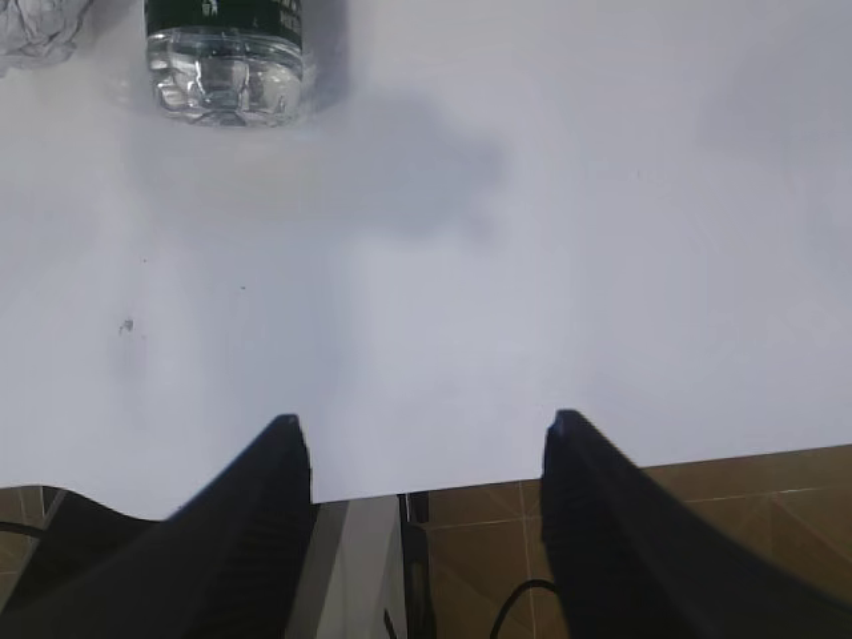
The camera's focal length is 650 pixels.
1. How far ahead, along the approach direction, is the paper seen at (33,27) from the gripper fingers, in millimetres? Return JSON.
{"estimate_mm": 189}
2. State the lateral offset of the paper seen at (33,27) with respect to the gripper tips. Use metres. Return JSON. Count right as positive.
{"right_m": -0.152}
